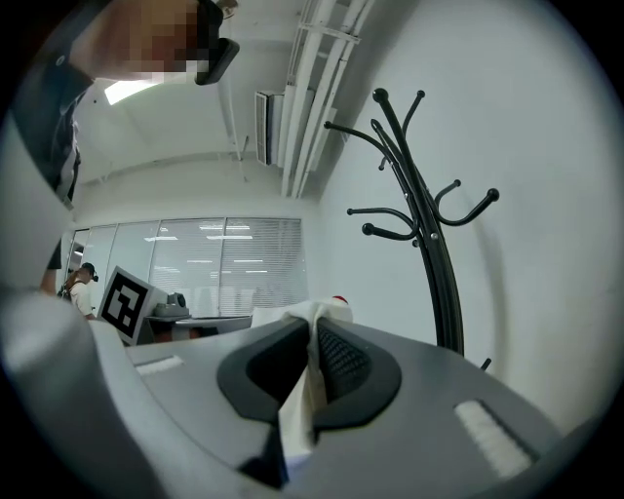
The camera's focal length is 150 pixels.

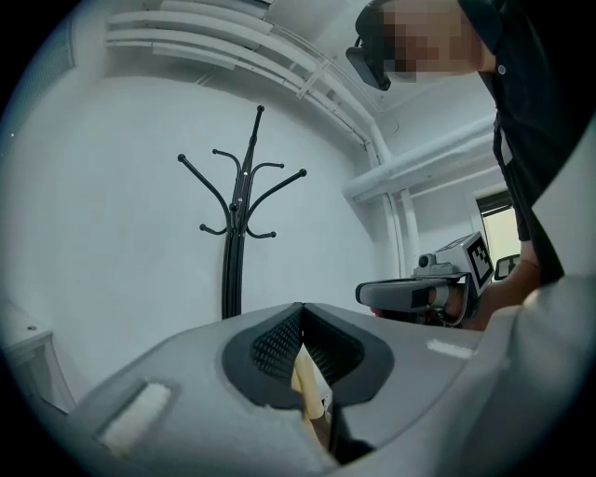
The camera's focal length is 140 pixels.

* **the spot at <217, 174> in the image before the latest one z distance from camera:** 207 cm
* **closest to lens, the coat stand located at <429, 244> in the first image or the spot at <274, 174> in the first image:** The coat stand located at <429, 244> in the first image
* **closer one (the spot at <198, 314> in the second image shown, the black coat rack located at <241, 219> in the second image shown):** The black coat rack located at <241, 219> in the second image shown
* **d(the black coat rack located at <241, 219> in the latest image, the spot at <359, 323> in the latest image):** 38 cm
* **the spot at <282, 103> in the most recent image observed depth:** 121 cm
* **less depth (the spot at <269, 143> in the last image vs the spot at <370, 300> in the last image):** The spot at <370, 300> in the last image
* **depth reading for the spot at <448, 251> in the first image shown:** 22 cm
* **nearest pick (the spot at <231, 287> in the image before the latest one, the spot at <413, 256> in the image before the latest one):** The spot at <413, 256> in the image before the latest one
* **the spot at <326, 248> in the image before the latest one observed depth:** 193 cm
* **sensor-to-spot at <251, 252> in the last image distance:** 77 cm
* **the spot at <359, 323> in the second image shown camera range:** 7 cm
